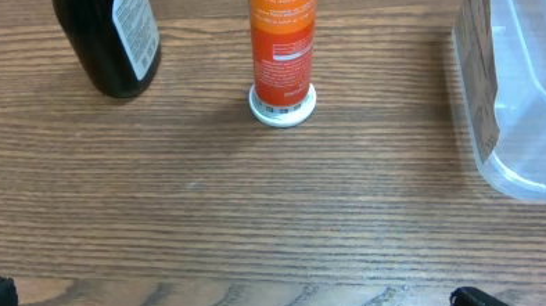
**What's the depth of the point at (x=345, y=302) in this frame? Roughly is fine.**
approximately 7 inches

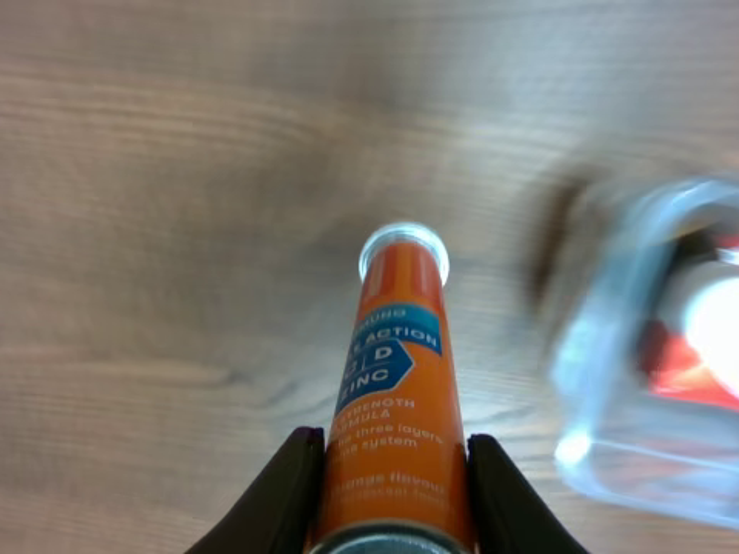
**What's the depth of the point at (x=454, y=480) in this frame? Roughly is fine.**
approximately 3 inches

